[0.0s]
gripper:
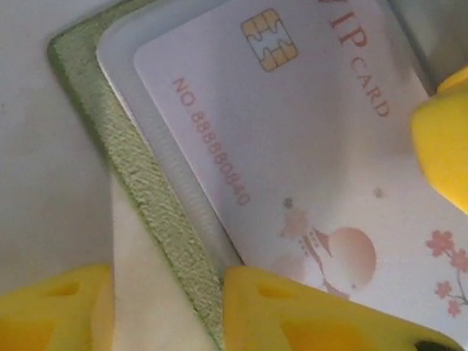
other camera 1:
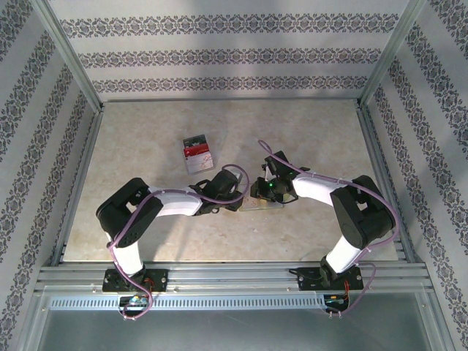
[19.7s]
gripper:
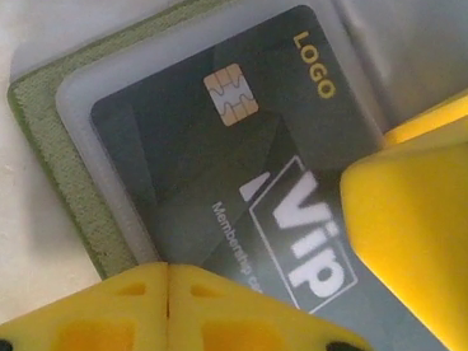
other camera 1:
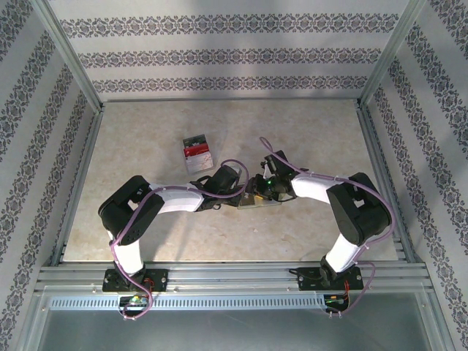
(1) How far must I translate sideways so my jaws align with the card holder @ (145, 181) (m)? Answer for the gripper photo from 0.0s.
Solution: left 0.005 m
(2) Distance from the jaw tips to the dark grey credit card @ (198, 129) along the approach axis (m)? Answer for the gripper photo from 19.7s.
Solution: 0.016 m
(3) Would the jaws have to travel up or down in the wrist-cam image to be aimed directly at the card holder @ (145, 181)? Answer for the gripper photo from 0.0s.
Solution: up
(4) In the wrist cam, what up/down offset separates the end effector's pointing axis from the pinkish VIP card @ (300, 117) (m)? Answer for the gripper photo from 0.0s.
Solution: up 0.026 m
